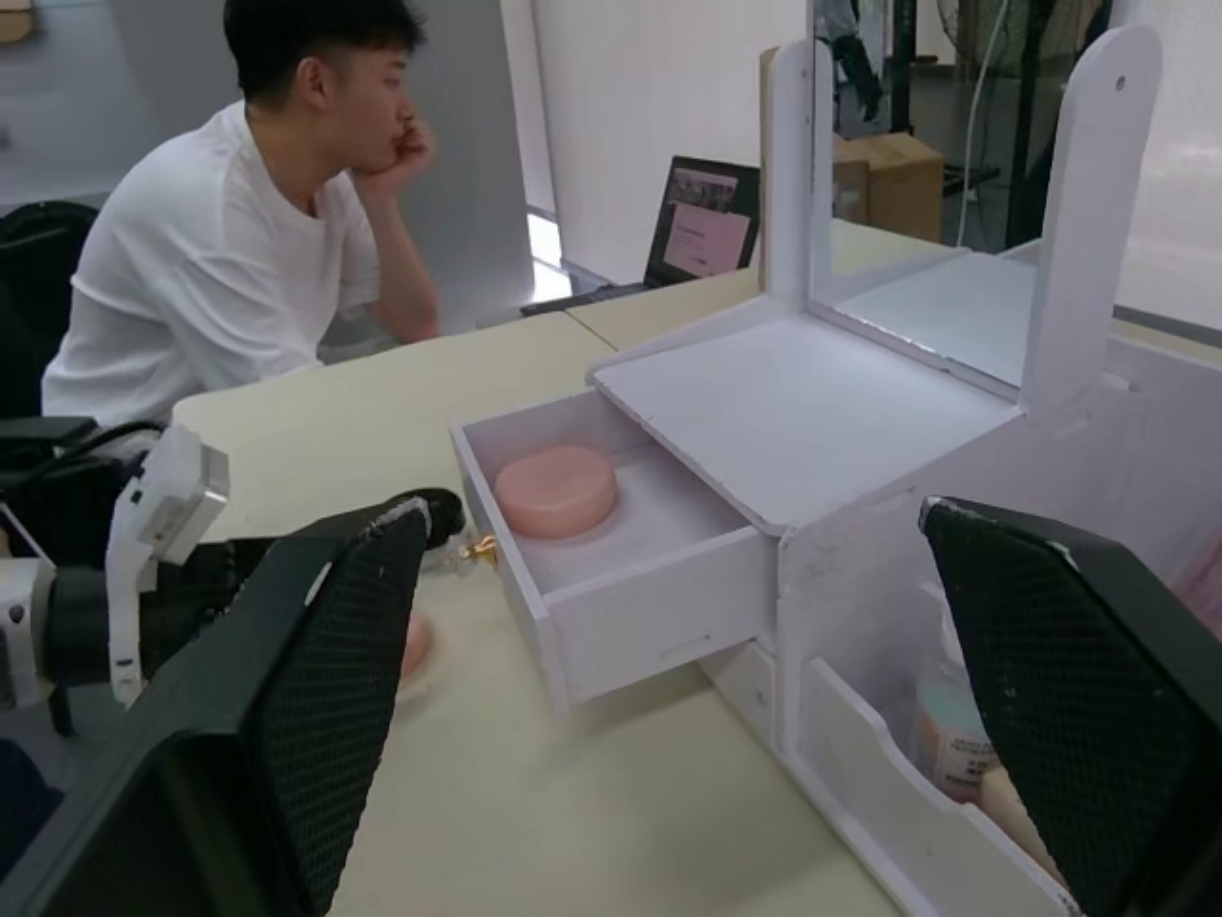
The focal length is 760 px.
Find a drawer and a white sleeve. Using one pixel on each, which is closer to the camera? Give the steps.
Drawer: at (669, 583), depth ~ 25.7 cm
White sleeve: at (226, 314), depth ~ 87.6 cm
Depths: 25.7 < 87.6
Answer: drawer
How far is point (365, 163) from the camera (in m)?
0.934
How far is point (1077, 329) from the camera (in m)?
0.272
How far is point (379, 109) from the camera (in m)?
0.895
